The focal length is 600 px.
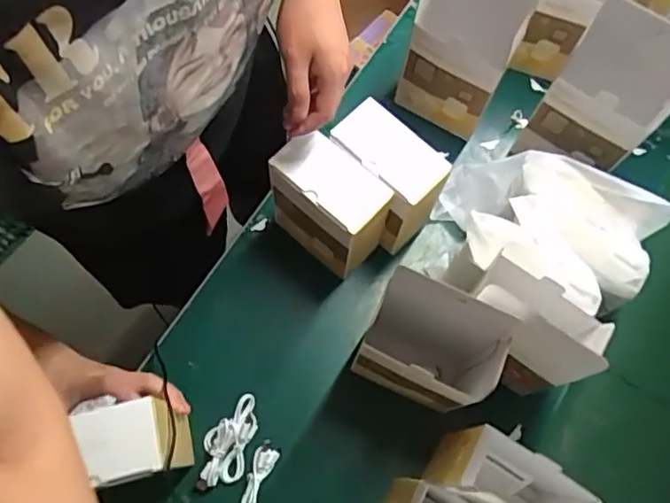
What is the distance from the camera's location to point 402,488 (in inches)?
23.75

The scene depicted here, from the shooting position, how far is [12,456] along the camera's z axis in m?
0.352

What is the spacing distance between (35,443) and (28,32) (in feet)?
0.780

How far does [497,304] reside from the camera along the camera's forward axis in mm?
514

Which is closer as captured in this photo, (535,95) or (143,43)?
(143,43)

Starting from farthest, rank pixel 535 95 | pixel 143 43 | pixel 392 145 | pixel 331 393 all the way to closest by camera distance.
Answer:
pixel 535 95
pixel 331 393
pixel 392 145
pixel 143 43

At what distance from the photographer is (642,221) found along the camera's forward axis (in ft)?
2.175

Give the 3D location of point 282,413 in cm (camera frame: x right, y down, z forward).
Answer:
(-6.0, 18.4, 68.3)

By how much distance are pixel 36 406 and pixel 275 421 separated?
34.5 cm

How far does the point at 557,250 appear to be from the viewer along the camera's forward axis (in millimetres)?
650

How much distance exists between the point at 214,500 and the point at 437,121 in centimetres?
54.1

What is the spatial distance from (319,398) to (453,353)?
0.164 metres

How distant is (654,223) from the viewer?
65.7 cm

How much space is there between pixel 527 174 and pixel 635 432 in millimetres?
334

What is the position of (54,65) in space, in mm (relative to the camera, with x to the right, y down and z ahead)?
(-140, -93, 300)

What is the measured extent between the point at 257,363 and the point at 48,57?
47.6 centimetres

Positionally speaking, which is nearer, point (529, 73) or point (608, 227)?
point (608, 227)

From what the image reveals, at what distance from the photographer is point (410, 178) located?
616 millimetres

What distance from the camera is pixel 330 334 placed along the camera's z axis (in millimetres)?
727

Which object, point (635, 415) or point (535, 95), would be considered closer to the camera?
point (635, 415)

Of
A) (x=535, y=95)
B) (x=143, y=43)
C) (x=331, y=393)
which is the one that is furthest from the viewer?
(x=535, y=95)

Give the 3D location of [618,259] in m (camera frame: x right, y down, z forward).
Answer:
(0.303, 0.008, 0.643)

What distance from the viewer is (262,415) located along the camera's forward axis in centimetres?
68.1
